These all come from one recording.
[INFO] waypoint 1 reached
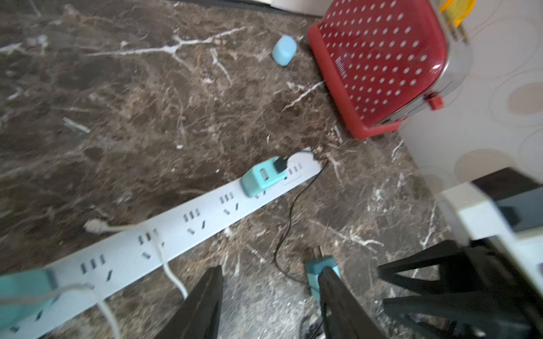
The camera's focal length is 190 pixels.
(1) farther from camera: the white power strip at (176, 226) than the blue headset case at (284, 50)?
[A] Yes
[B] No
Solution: B
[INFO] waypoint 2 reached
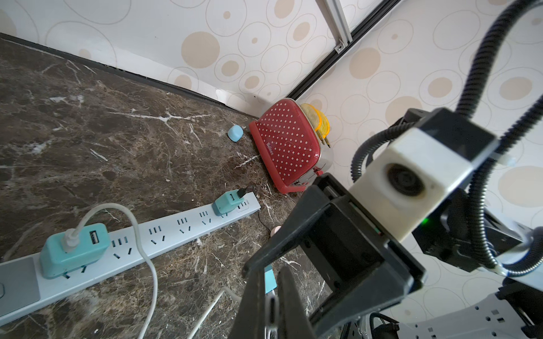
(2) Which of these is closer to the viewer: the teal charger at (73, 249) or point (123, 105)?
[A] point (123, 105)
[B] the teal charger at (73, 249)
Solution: B
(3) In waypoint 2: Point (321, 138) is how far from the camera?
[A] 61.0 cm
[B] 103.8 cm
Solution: A
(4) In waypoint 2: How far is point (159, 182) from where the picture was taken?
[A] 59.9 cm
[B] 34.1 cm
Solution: B
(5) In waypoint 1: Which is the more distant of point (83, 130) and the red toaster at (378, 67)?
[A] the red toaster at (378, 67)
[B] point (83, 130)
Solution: A
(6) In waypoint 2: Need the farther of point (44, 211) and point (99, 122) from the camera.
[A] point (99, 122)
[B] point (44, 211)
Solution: A
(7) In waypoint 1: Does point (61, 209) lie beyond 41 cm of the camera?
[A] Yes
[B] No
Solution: B
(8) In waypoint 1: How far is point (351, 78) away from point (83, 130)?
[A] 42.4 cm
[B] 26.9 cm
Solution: A
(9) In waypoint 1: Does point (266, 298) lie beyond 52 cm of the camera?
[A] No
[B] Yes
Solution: A
